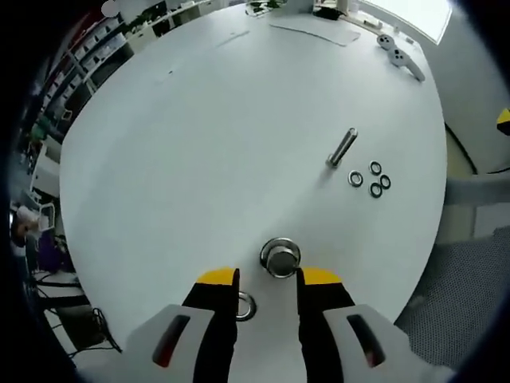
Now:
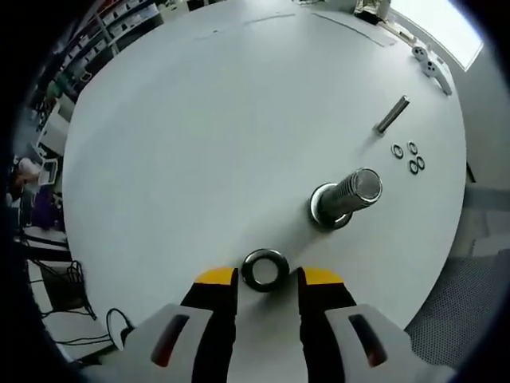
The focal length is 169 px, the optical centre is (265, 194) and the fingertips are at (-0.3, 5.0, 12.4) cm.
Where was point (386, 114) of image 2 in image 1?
[337, 146]
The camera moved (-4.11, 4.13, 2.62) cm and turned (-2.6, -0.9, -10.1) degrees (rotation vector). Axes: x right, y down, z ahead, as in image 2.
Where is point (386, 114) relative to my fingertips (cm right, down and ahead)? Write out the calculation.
In image 1: (337, 146)
Lens distortion: too large to triangulate
Depth ~ 15.9 cm
Right of the camera ~ 15.6 cm
Down from the camera ~ -10.3 cm
Offset = (right, down, depth) - fingertips = (15.6, -10.3, 15.9) - (-0.3, 5.0, 12.4) = (15.9, -15.3, 3.5) cm
Is that point where the fingertips would close? no
